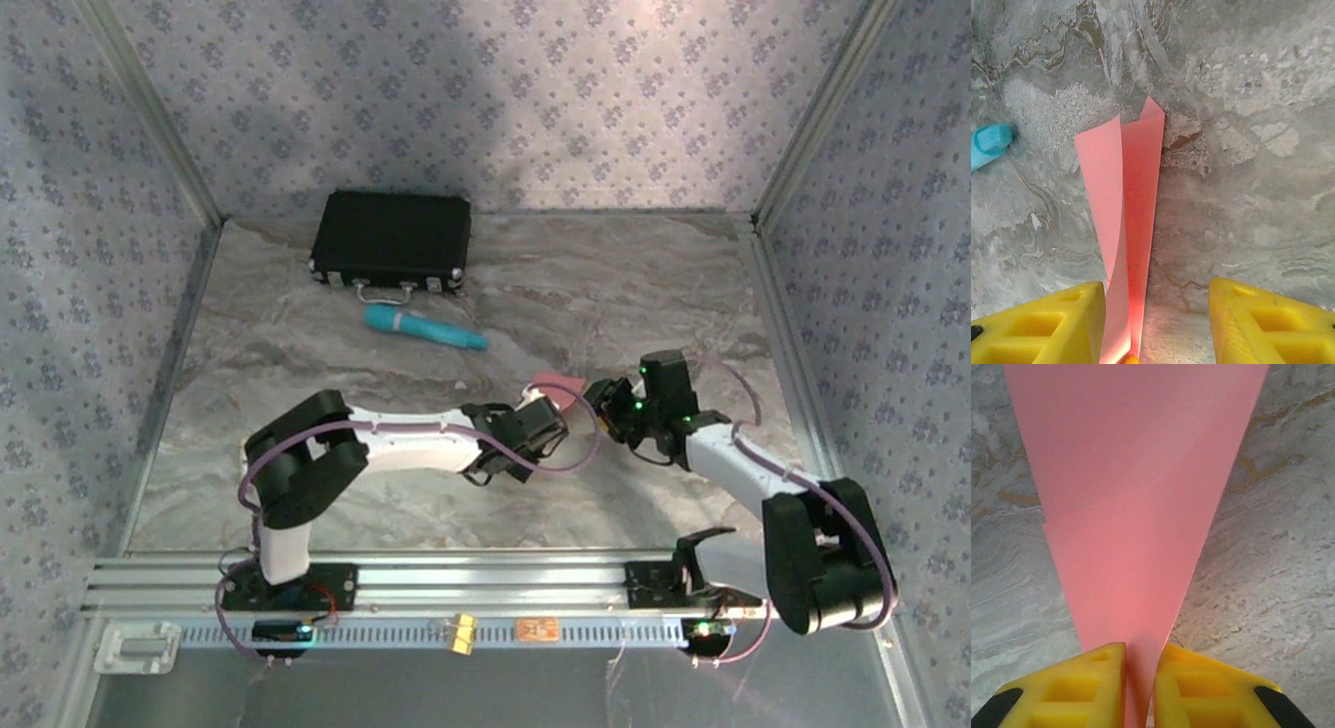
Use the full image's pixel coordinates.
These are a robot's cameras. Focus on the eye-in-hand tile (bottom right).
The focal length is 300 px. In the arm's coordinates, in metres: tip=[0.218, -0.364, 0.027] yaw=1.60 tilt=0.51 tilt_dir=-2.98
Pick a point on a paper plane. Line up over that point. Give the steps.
Paper plane: at (1136, 501)
Going straight down, the gripper lands at: (1136, 658)
Error right in the picture ≈ -0.001 m
Error up in the picture ≈ 0.051 m
Picture right, in the arm's axes = (cos(yaw), sin(yaw)) = (cos(1.60), sin(1.60)) = (-0.029, 1.000)
Picture up, in the arm's axes = (-sin(yaw), cos(yaw)) = (-1.000, -0.029)
Move = error right * picture right + error up * picture up = -0.001 * (-0.029, 1.000) + 0.051 * (-1.000, -0.029) = (-0.051, -0.002) m
Goal = tip + move = (0.218, -0.364) + (-0.051, -0.002) = (0.167, -0.366) m
Distance to move = sqrt((-0.051)^2 + (-0.002)^2) = 0.051 m
Lined up before the move (within 0.02 m)? 0.051 >= 0.02, so no
